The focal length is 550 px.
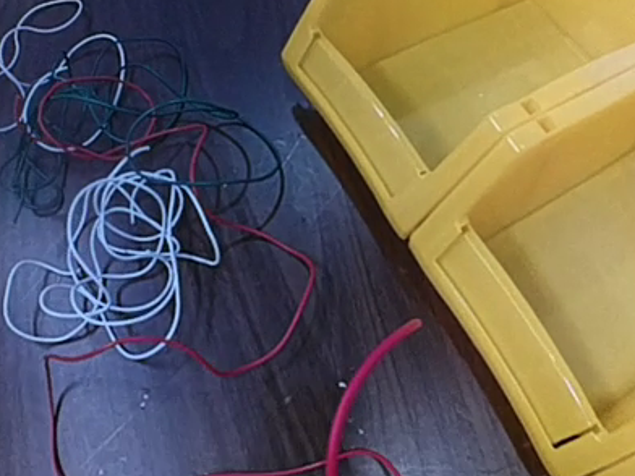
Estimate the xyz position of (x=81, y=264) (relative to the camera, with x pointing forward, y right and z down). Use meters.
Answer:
(0.264, -0.121, 0.014)

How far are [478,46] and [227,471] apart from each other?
0.866ft

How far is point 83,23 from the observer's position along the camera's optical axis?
34.5 centimetres

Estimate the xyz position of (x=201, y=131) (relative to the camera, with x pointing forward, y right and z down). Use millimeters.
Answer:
(295, -64, -58)

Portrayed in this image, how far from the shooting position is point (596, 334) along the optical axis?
9.00 inches

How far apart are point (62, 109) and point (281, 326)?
19.8 cm

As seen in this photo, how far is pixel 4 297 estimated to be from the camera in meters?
0.263

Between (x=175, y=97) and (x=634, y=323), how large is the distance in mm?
274

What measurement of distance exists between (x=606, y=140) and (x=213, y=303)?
0.196 m

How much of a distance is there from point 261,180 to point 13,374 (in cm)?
16.5

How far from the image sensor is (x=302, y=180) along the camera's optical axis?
0.277 m

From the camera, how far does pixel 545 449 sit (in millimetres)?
184

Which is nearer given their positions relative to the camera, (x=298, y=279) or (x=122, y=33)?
(x=298, y=279)

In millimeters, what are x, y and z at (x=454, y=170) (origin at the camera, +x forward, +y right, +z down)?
(206, 53, -26)

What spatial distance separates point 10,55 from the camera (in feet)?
1.117

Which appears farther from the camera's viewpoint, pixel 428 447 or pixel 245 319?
pixel 245 319

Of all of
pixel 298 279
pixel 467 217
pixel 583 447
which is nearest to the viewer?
pixel 583 447

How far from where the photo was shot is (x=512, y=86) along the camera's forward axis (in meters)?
0.286

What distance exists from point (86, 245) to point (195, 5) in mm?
177

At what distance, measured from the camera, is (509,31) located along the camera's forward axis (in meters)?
0.303

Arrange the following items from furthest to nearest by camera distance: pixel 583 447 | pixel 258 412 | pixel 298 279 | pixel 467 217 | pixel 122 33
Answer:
pixel 122 33, pixel 298 279, pixel 258 412, pixel 467 217, pixel 583 447

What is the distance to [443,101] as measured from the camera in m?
0.286
